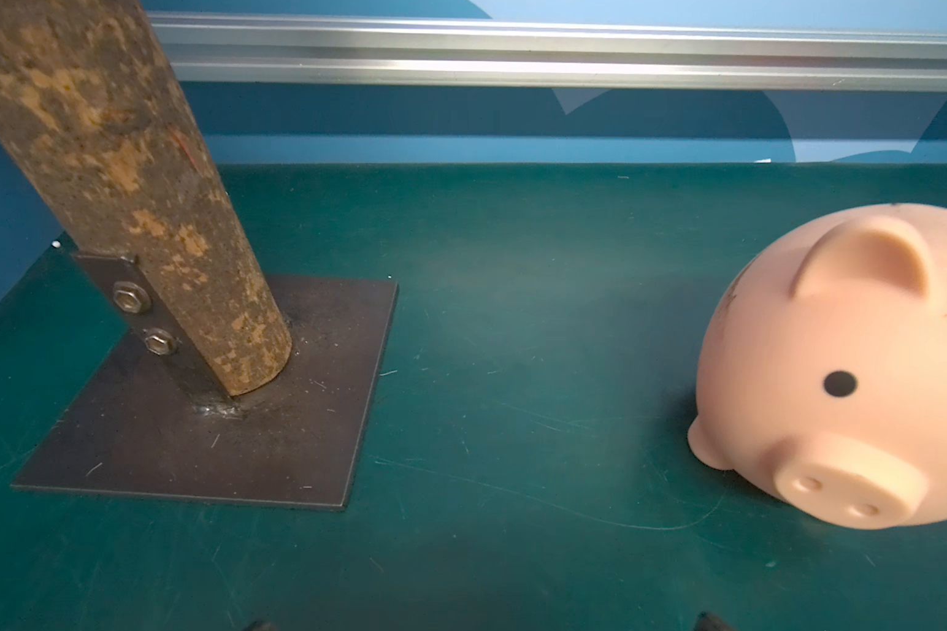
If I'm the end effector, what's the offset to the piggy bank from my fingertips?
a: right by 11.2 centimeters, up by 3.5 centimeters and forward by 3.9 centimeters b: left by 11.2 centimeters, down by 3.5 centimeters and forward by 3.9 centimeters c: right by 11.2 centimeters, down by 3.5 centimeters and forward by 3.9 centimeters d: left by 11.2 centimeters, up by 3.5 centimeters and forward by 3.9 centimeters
a: right by 11.2 centimeters, up by 3.5 centimeters and forward by 3.9 centimeters
